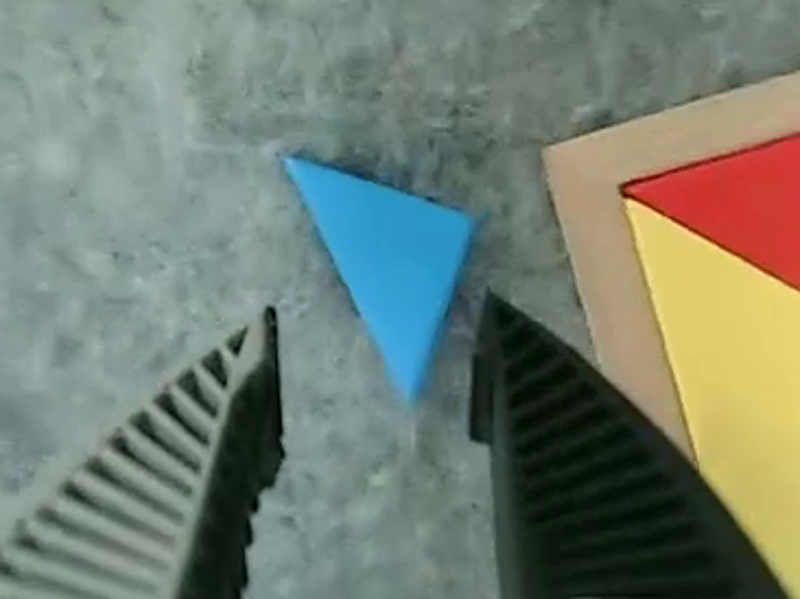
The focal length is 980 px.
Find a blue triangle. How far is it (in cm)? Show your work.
Location: (392, 256)
Edge pixels: (343, 281), (470, 217)
Apparent size = sqrt((470 - 343)^2 + (281 - 217)^2) = 142 px
Real size ≈ 2.4 cm
Depth = focal length * real size / apparent size = 980 * 2.4 / 142 = 16.6 cm
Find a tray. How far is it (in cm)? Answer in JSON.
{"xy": [589, 245], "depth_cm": 16.9}
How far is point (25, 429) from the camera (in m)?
0.17
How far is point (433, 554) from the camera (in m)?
0.18
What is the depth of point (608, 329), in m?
0.17
